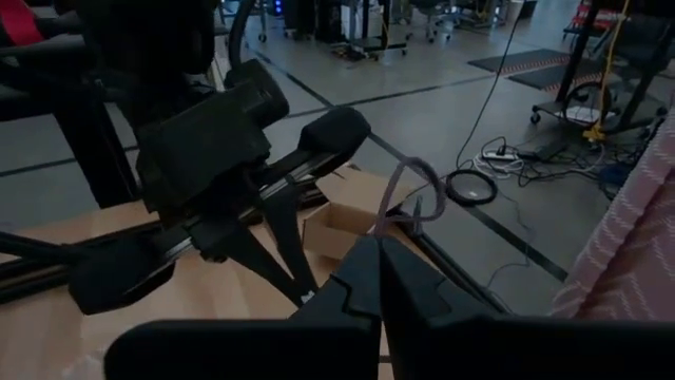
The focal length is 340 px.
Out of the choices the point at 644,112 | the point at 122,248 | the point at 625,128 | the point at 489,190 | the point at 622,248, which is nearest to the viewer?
the point at 122,248

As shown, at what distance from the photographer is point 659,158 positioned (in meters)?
0.75

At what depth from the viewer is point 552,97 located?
316.9 cm

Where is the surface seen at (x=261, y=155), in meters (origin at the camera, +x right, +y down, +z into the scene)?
(-0.036, -0.016, 0.157)

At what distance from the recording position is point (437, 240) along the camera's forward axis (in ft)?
5.46

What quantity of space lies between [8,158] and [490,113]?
137.22 inches

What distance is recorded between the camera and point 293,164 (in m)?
0.22

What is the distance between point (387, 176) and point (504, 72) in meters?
2.59

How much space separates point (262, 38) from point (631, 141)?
4493 millimetres

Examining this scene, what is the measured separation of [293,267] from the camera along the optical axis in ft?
0.68

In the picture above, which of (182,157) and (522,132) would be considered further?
(522,132)

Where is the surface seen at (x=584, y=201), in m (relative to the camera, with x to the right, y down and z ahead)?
(1.376, 0.052, 1.915)

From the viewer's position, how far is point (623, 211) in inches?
32.67

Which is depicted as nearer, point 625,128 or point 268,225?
point 268,225

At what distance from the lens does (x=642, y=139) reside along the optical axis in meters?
2.40

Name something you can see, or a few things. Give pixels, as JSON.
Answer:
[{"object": "thin pale looped strip", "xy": [406, 201]}]

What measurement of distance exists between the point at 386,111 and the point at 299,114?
737 mm

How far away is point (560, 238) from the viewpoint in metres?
1.67
